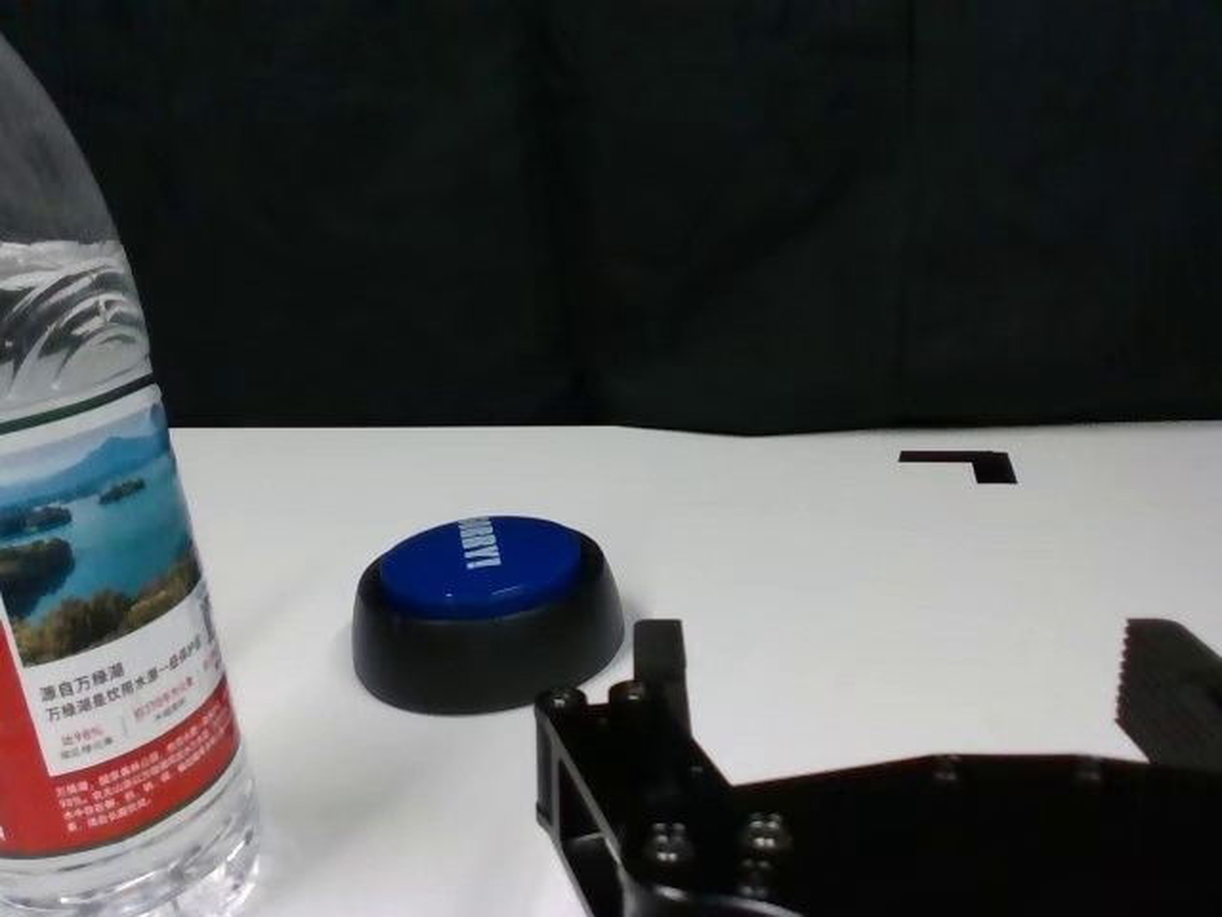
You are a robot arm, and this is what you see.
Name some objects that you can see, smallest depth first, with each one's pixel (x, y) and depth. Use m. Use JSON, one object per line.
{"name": "clear plastic water bottle", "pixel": [126, 788], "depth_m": 0.236}
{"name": "blue push button", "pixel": [499, 566], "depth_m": 0.354}

